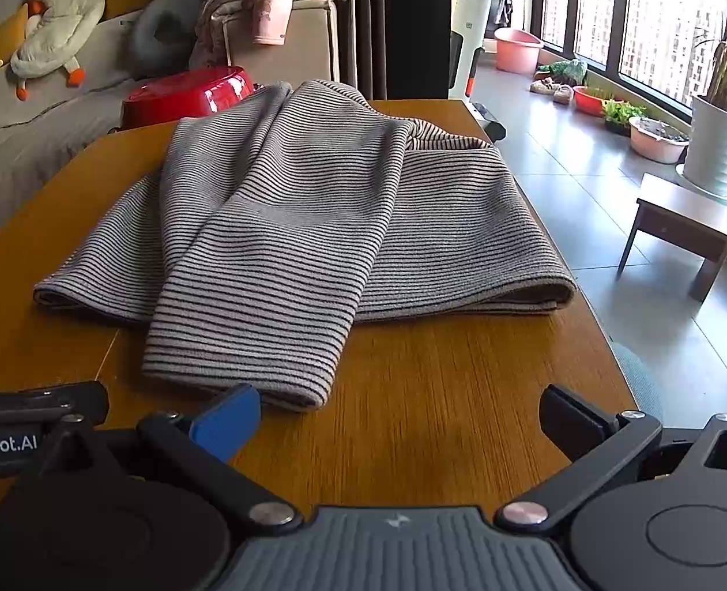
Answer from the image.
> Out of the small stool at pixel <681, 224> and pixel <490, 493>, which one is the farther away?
the small stool at pixel <681, 224>
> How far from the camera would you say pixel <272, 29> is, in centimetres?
74.9 centimetres
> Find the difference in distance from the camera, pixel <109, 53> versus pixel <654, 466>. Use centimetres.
116.5 centimetres
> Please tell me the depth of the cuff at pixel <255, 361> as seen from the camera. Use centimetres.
18.0 centimetres
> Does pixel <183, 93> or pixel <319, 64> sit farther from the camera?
pixel <319, 64>
